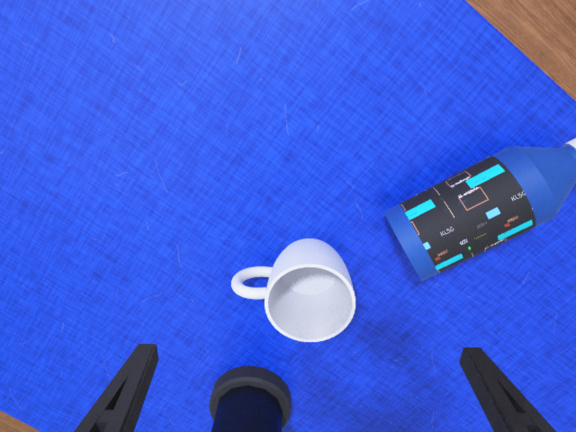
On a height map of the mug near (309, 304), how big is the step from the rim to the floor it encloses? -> 0.063 m
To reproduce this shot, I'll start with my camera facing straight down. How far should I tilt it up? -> 21°
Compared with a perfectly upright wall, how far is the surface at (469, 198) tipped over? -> 45°
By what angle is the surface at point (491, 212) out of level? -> 15°
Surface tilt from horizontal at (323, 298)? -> 78°
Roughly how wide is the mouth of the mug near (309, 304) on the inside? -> 0.071 m
